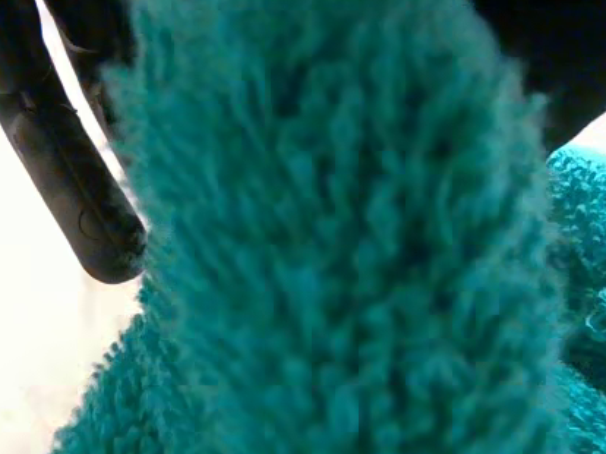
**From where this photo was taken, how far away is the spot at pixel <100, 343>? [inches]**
23.0 inches or so.

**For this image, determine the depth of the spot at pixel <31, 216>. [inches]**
Somewhere near 24.3 inches.

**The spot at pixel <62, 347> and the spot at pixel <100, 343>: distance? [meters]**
I'd say 0.039 meters.

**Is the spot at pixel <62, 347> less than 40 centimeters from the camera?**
no

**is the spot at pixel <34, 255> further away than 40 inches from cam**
no

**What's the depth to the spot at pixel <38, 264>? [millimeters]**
595 millimeters from the camera.

